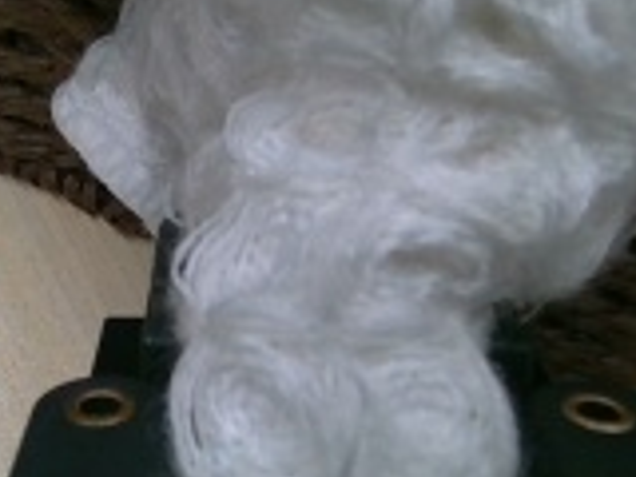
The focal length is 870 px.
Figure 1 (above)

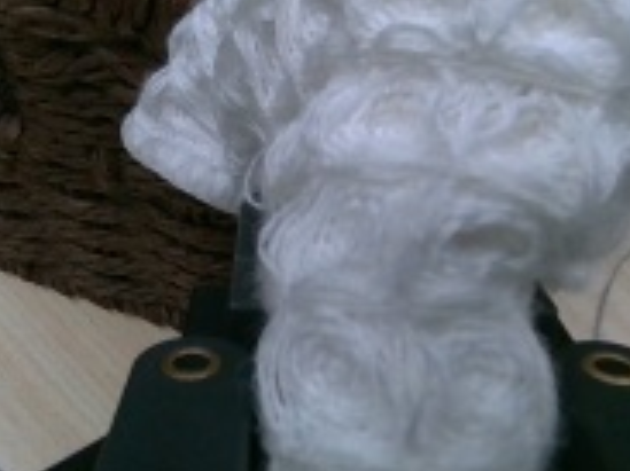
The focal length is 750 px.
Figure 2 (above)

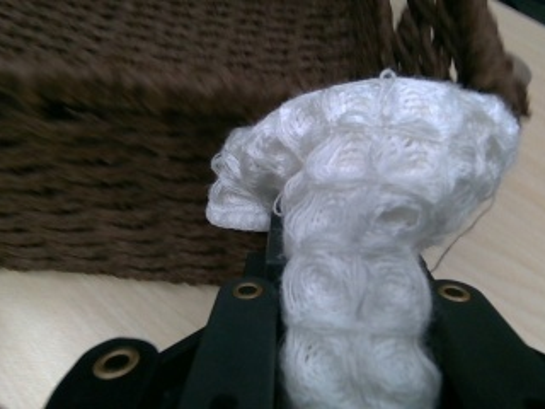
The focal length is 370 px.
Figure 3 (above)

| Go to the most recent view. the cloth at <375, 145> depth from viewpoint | 6cm |
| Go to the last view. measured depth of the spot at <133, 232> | 14cm |
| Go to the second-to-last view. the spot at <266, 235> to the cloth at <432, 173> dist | 2cm |
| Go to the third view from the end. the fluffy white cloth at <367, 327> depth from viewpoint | 7cm |
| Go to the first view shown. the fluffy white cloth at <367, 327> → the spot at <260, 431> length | 1cm |
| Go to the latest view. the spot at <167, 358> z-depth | 7cm |
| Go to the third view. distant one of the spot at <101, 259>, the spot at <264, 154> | the spot at <101, 259> |
